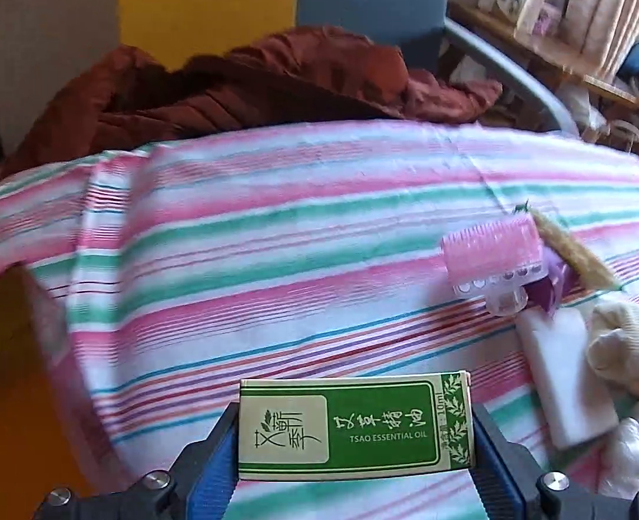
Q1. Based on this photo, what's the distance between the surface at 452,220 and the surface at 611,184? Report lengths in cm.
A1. 31.5

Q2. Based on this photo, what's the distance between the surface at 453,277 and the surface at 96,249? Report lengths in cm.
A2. 25.2

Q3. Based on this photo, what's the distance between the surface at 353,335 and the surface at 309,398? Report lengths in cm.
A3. 11.4

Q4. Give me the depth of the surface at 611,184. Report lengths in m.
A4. 0.374

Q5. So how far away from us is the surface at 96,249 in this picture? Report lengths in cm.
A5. 23.8

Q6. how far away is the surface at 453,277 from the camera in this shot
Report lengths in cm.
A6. 21.1

